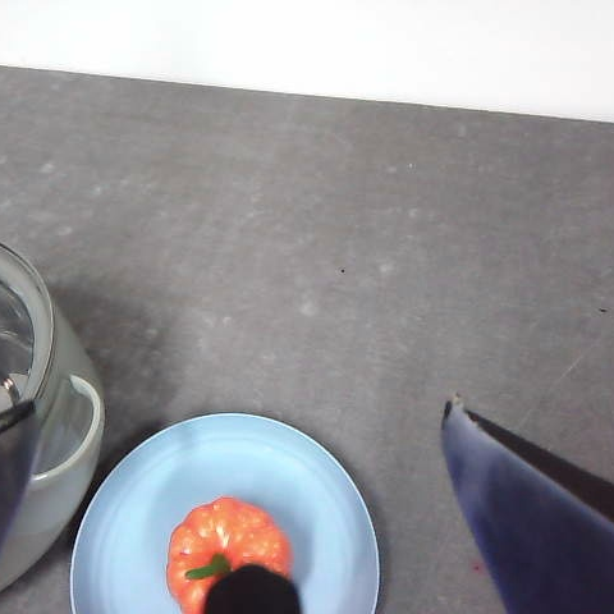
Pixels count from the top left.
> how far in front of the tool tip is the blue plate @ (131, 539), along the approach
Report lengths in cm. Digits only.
20.5
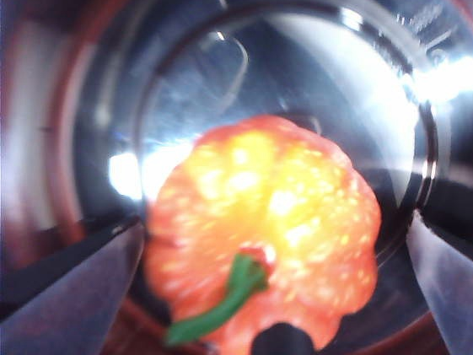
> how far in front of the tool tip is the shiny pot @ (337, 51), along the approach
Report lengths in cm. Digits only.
3.1
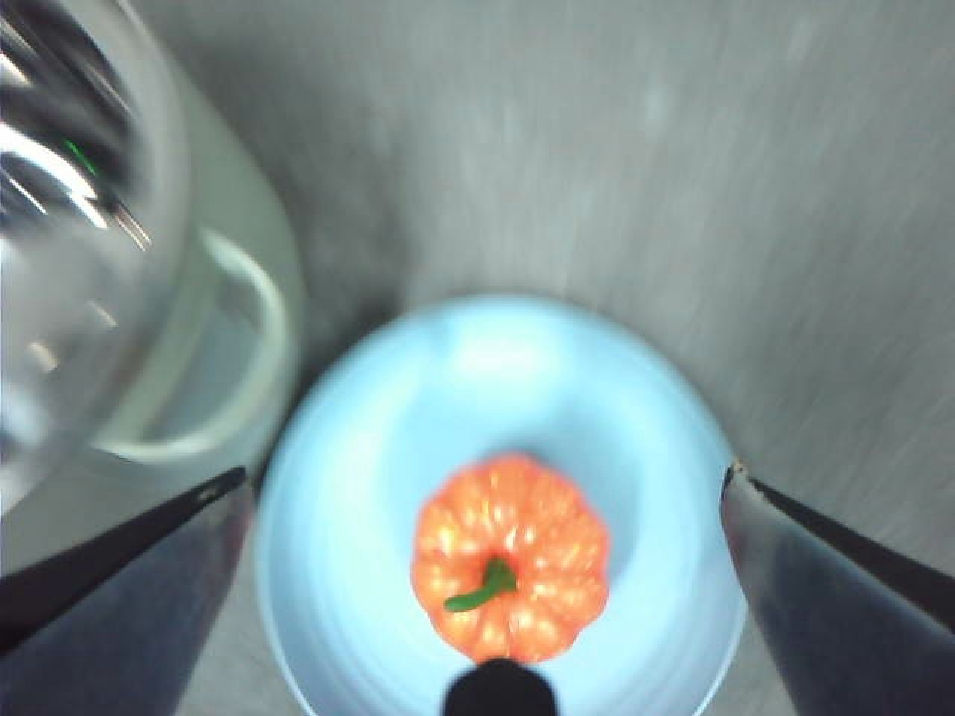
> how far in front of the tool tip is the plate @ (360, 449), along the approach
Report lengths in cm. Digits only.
15.7
